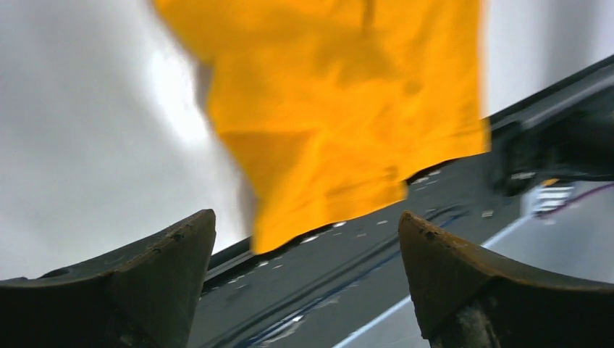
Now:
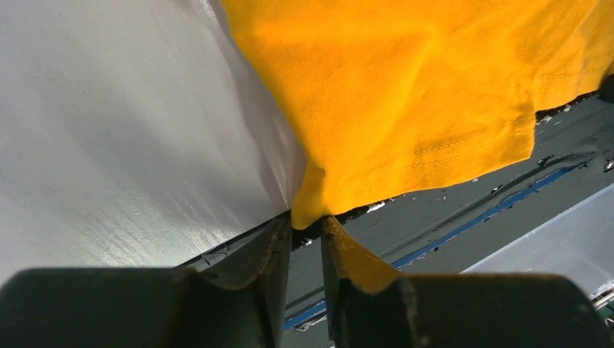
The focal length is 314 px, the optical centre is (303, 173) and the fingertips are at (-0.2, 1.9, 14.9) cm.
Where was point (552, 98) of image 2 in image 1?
[409, 164]
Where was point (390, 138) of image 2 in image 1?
[308, 188]
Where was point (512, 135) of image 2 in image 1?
[387, 186]
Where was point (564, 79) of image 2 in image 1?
[414, 152]
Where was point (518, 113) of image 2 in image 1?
[387, 172]
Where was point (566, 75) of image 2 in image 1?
[414, 150]
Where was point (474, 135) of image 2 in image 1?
[362, 186]
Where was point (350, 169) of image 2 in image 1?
[284, 207]
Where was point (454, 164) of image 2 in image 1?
[352, 204]
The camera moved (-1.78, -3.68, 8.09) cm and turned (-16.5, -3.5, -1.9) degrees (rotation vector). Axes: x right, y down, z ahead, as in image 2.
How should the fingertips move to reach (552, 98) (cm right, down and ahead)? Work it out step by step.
In image 1: (409, 164)
Lens distortion: small
Corrected for the turn = (409, 164) rotated by (16.5, 3.5, 1.9) degrees = (439, 73)
Disparity in x = 439 - 552 = -113 px
Pixels from centre = 439 - 303 = 136 px
Depth = (focal length × move right - pixels from centre × move ahead) / disparity = (314 × (-1.78) - 136 × 8.09) / (-113) = (-558.92 - 1100.24) / (-113) = -1659.16 / (-113) = 14.7 cm
Right of the camera ≈ 12.0 cm
Down from the camera ≈ -3.5 cm
From the fingertips = (right, down, depth) - fingertips = (12.0, -3.5, 14.7) - (-0.2, 1.9, 14.9) = (12.2, -5.4, -0.2) cm
Between the fingers? no
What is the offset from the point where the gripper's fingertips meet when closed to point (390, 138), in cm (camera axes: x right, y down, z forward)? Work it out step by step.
In image 1: (308, 188)
Lens distortion: small
Corrected for the turn = (308, 188) rotated by (16.5, 3.5, 1.9) degrees = (329, 96)
Disparity in x = 329 - 390 = -61 px
Pixels from centre = 329 - 303 = 26 px
Depth = (focal length × move right - pixels from centre × move ahead) / disparity = (314 × (-1.78) - 26 × 8.09) / (-61) = (-558.92 - 210.34) / (-61) = -769.26 / (-61) = 12.6 cm
Right of the camera = (x - centre x) × depth / focal length = (390 - 303) × 12.6 / 314 = 3.5 cm
Down from the camera = (y - centre y) × depth / focal length = (138 - 173) × 12.6 / 314 = -1.4 cm
From the fingertips = (right, down, depth) - fingertips = (3.5, -1.4, 12.6) - (-0.2, 1.9, 14.9) = (3.7, -3.3, -2.3) cm
Between the fingers? no
